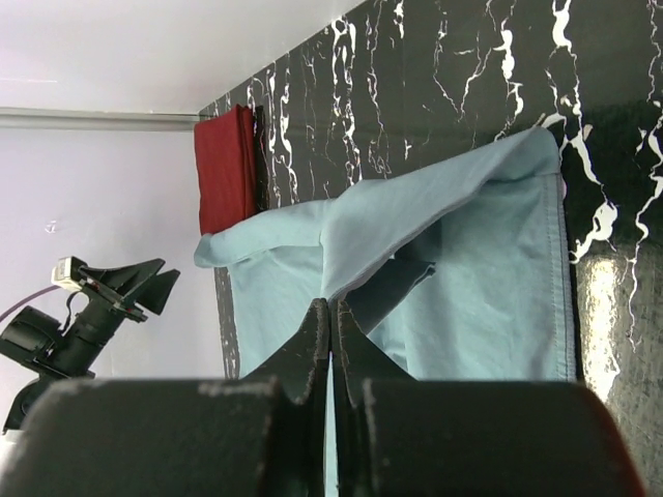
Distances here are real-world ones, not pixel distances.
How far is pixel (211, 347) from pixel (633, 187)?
863 millimeters
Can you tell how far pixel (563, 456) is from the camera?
30 millimeters
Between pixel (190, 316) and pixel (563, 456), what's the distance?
918 millimeters
